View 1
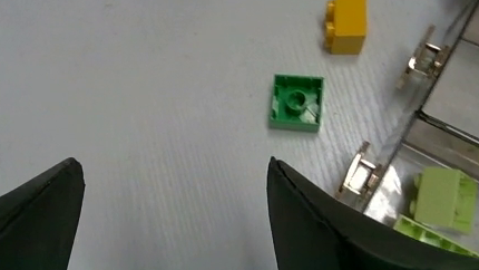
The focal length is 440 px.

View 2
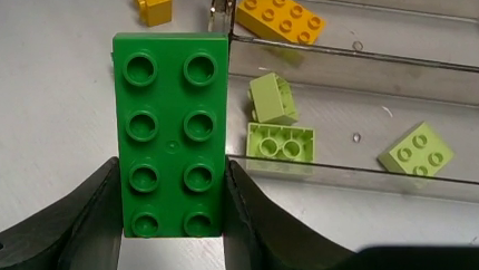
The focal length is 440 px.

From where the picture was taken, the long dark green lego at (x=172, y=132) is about 0.126 metres away.
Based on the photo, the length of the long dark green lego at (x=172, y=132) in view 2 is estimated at 0.062 metres.
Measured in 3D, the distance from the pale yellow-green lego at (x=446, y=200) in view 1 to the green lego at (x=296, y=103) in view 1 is 0.102 metres.
